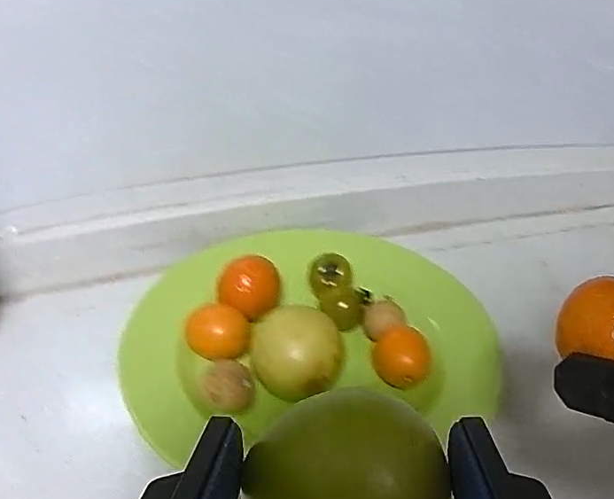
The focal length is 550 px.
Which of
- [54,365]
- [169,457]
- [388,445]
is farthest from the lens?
[54,365]

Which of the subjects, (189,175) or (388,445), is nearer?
(388,445)

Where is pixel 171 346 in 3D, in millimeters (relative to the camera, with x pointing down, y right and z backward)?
(56, -80, -309)

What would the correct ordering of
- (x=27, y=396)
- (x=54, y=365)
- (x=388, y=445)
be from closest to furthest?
(x=388, y=445) → (x=27, y=396) → (x=54, y=365)

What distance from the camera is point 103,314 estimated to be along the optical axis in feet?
1.153

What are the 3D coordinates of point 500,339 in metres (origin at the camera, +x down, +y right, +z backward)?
(0.058, 0.127, -0.338)

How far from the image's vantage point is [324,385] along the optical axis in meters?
0.271

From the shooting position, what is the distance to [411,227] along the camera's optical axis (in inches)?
17.30

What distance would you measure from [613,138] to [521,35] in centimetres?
17.2

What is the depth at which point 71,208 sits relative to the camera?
361 mm

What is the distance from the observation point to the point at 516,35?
0.382 metres

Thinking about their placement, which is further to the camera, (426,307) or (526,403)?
(426,307)

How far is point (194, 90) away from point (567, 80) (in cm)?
31.0

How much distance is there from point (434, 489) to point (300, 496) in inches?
1.08

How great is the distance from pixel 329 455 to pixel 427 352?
200 millimetres

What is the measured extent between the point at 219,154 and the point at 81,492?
9.36 inches

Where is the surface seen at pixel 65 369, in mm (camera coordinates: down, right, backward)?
(72, -152, -310)

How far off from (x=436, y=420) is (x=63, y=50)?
12.18 inches

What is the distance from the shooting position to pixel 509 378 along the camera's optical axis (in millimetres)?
309

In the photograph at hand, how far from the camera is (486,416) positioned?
26.2 centimetres

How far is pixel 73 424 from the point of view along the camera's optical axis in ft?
0.903

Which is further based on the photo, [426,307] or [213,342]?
[426,307]

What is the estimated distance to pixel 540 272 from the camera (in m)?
0.402
